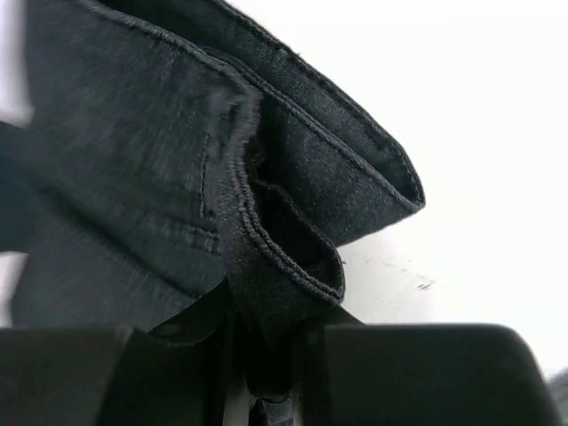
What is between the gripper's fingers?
A bunched-up part of the dark, stitched fabric is between the gripper's fingers.
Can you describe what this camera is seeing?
A piece of dark, denim-like fabric with stitched seams fills much of the left and middle of the view, bunched up toward the bottom. The black gripper at the bottom edge has part of it pinched between its fingers. Behind it is a plain white surface with a few faint smudges.
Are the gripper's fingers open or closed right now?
Mostly closed, pinching fabric
The surface at x=484, y=264 is how far from the camera (centimeters)?
17.5 cm or so.
